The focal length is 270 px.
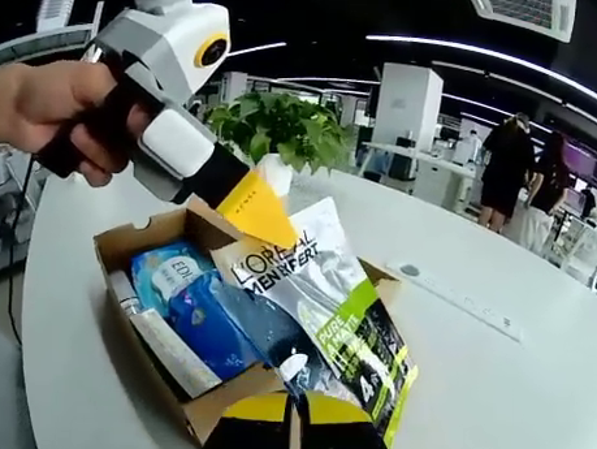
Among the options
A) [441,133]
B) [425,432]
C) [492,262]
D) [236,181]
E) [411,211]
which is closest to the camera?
[236,181]

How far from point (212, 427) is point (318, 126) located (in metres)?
0.644

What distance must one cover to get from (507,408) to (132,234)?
546 mm

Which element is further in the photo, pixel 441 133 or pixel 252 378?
pixel 441 133

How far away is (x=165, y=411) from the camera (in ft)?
0.604

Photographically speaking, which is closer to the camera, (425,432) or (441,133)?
(425,432)

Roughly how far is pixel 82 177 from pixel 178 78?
1.140 meters

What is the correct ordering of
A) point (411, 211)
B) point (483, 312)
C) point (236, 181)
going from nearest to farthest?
point (236, 181) < point (483, 312) < point (411, 211)

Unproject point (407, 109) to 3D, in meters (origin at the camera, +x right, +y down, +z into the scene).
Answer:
(2.180, -2.375, 4.927)

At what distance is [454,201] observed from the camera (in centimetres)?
299.0

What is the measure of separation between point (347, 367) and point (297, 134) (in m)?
0.618

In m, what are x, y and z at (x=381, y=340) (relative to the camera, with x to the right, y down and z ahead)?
(0.055, 0.074, 0.161)

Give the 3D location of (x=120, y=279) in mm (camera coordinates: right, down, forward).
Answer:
(-240, 66, 308)

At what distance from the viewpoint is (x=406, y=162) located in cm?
424.9

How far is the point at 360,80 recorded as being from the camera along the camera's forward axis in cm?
565.3

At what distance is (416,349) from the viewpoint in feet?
0.970

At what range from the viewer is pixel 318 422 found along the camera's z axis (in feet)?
0.235

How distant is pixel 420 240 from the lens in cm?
62.0

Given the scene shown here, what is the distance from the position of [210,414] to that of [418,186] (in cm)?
333.8

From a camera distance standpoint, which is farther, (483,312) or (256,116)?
(256,116)

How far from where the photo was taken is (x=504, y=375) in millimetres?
248

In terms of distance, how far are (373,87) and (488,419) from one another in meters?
6.643

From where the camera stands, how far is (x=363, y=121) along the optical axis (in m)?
6.078
